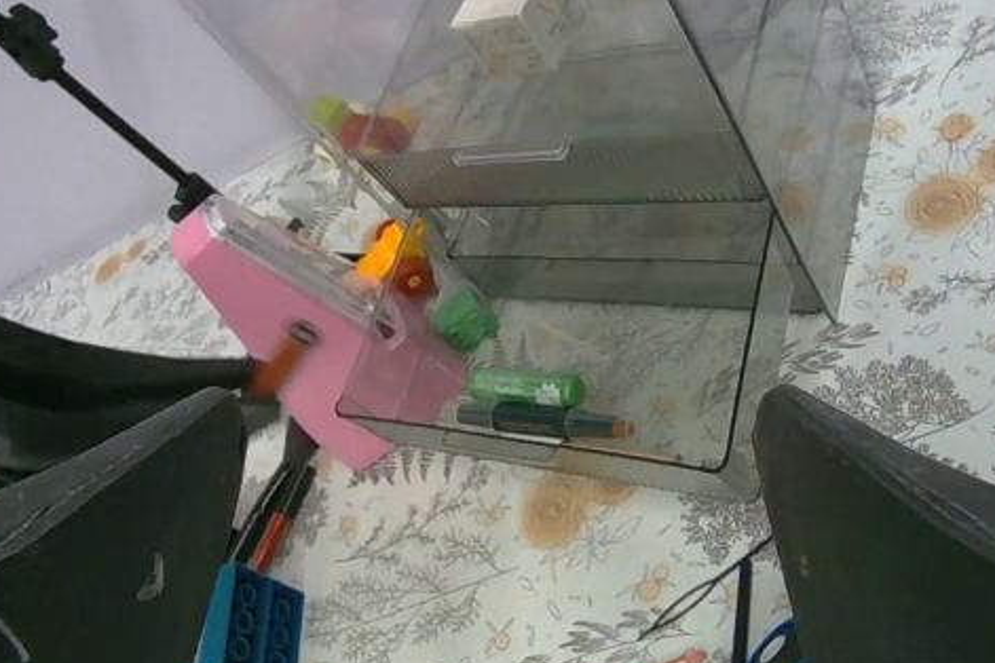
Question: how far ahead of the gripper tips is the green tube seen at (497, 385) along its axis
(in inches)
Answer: 8.2

